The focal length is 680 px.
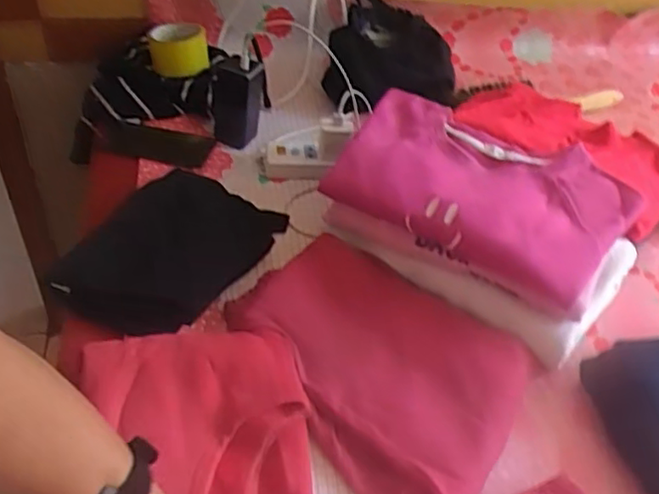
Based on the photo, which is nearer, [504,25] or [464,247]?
[464,247]

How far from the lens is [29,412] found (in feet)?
1.281

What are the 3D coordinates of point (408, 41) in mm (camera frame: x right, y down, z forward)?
(134, -351, 1152)

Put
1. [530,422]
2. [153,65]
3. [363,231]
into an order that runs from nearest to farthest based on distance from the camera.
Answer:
[530,422]
[363,231]
[153,65]

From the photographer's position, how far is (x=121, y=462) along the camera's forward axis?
43.4cm

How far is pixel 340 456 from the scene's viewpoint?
66.7 cm

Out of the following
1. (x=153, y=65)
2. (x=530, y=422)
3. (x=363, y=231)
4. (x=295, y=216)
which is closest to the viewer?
(x=530, y=422)

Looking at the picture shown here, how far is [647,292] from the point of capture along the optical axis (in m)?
0.908

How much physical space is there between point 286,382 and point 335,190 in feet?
0.793

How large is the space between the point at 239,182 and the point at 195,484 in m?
0.471

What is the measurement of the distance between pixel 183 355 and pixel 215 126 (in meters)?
0.475

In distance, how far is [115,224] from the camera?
2.846 ft

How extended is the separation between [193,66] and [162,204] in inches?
9.99

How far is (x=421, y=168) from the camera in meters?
0.818

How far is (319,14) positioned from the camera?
113.1cm

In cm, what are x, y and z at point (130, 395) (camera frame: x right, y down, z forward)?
(-19.5, 14.6, 66.0)

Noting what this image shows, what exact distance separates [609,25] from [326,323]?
3.114ft

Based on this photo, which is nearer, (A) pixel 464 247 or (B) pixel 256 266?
(A) pixel 464 247

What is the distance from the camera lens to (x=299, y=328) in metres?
0.729

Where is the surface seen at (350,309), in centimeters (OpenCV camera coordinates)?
(2.3, 6.9, 74.6)

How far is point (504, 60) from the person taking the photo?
51.39 inches

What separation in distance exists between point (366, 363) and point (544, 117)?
54.0cm

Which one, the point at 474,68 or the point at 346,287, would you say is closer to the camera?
the point at 346,287
